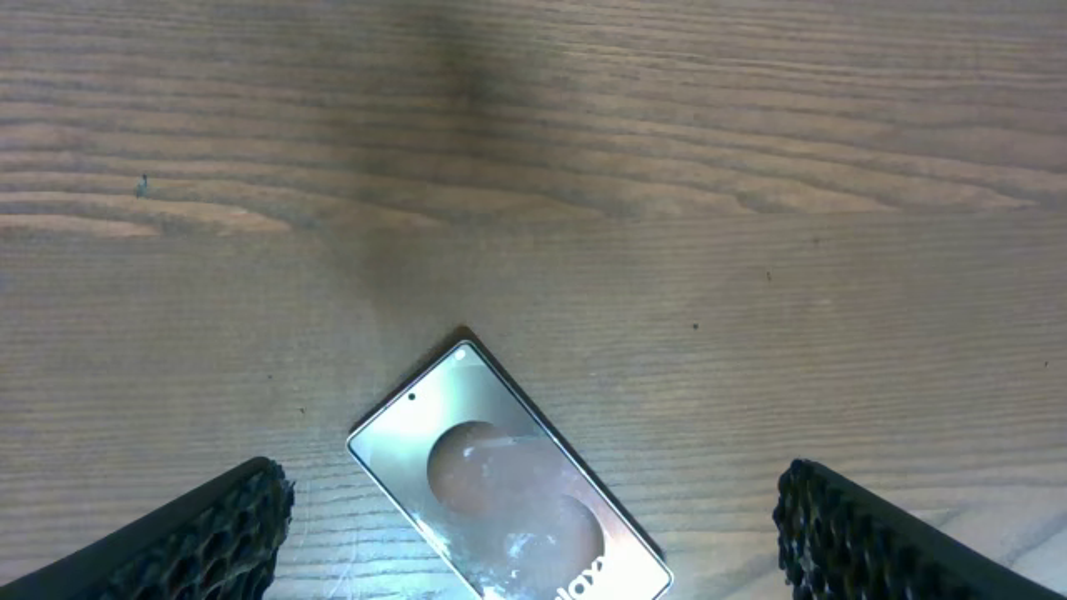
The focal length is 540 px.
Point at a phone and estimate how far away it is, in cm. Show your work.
Location: (457, 447)
Edges: (447, 563), (572, 455)
Size in pixels = √((572 - 447)² + (563 - 455)²) = 165 px
True size ≈ 7.9 cm
Depth = focal length × true size / size in pixels = 540 × 7.9 / 165 = 25.9 cm
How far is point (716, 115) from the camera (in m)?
0.309
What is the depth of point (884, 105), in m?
0.329
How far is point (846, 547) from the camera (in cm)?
8.2
